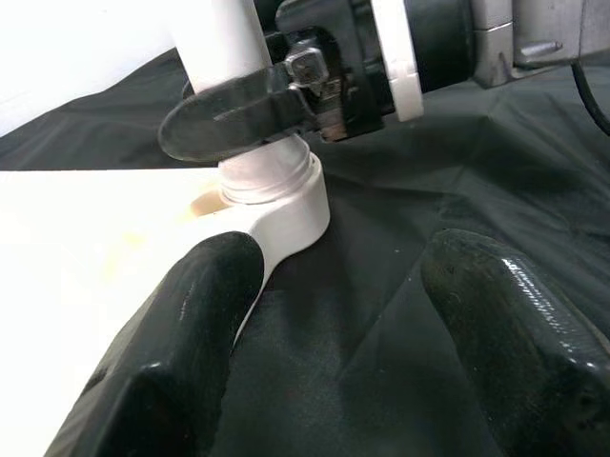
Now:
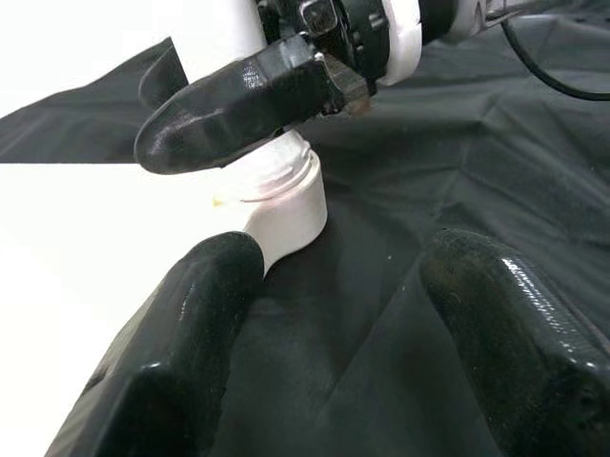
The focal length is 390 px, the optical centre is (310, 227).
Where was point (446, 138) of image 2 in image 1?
[453, 134]
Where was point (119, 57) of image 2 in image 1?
[133, 60]
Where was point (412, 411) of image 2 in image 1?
[418, 395]
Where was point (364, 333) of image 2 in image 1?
[374, 324]
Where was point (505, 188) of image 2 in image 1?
[510, 182]
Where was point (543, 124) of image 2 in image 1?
[549, 118]
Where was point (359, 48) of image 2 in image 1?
moved
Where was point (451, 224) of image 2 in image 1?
[457, 218]
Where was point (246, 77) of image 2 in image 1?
moved
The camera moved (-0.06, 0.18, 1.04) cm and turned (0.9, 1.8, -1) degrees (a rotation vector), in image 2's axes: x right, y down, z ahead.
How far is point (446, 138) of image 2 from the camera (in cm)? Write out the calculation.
Same point in image 1: (453, 134)
Lens distortion: small
Corrected for the turn = (453, 134) rotated by (-0.9, -1.8, 1) degrees = (440, 144)
Shift in x = 440 - 446 = -6 px, too small to triangulate
Depth: about 26.5 cm
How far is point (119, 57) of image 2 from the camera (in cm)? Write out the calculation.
Same point in image 1: (133, 60)
Lens distortion: small
Corrected for the turn = (133, 60) rotated by (-0.9, -1.8, 1) degrees = (122, 62)
Shift in y = 62 - 57 = 5 px, too small to triangulate
Depth: about 53.2 cm
